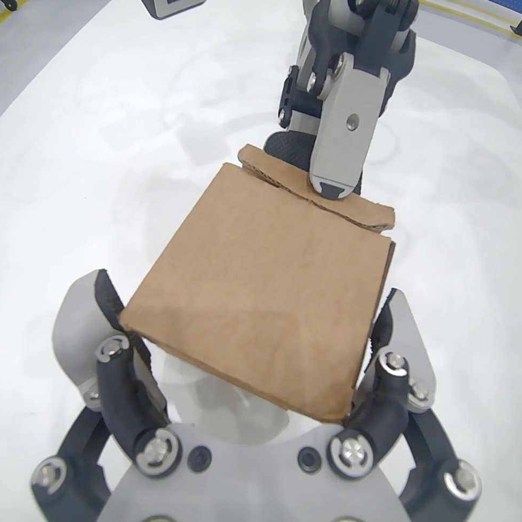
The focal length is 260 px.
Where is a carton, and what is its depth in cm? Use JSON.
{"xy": [263, 298], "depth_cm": 9.2}
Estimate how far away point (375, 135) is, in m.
0.261
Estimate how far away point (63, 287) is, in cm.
16.2
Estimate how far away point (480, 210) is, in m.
0.243
